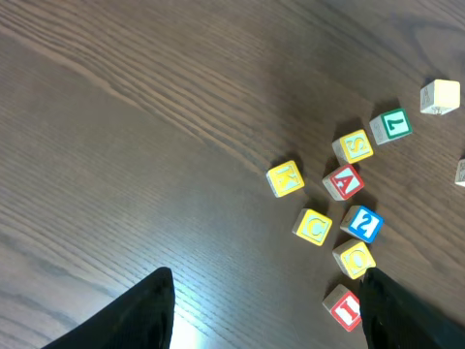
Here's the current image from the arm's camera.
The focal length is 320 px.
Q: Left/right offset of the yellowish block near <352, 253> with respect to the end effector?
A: right: 9.1 centimeters
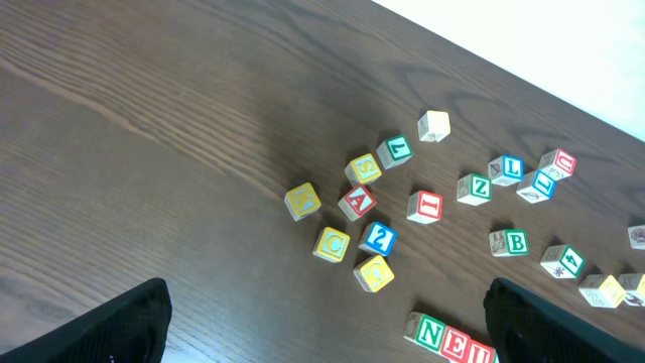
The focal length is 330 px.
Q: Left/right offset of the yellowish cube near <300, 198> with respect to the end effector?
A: left: 2.6 centimeters
